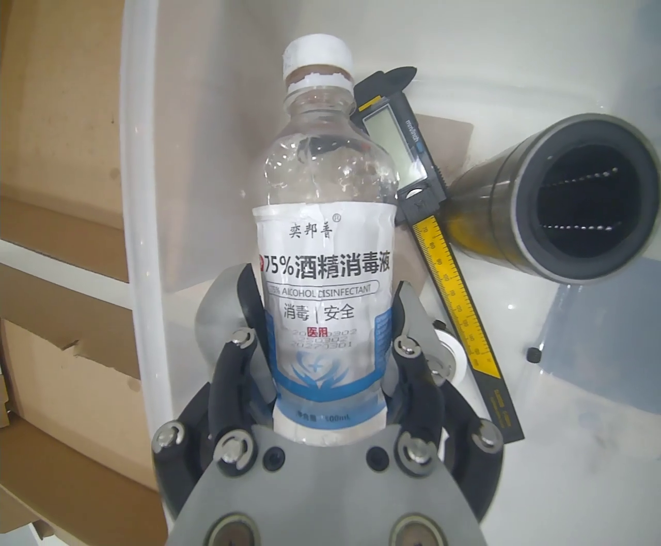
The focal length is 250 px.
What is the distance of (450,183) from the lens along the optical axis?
135 millimetres

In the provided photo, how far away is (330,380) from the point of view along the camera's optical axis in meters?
0.094

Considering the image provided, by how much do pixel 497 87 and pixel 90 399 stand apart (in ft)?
1.327

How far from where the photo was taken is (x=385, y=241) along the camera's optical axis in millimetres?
94

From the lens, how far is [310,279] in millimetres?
87

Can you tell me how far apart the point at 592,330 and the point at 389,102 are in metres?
0.176

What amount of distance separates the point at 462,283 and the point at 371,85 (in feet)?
0.376

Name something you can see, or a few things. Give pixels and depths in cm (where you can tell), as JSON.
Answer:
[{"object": "disinfectant bottle", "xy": [323, 207], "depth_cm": 8.3}, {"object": "clear bin", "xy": [135, 207]}, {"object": "yellow-and-black caliper", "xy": [449, 290], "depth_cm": 14.0}, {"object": "metal cylinder", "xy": [568, 202]}]

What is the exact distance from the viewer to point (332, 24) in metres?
0.129

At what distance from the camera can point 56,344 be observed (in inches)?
5.19

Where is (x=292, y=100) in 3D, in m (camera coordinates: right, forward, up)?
(-0.013, 0.092, 0.070)

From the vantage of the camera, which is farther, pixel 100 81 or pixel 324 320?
pixel 100 81

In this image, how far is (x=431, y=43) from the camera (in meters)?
0.123

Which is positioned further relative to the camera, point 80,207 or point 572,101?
point 80,207

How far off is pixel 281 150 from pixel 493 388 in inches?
6.86

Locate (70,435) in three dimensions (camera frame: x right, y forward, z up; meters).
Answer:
(-0.286, 0.250, -0.169)

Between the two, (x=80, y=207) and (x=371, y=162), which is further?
(x=80, y=207)

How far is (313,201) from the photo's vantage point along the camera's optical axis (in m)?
0.083
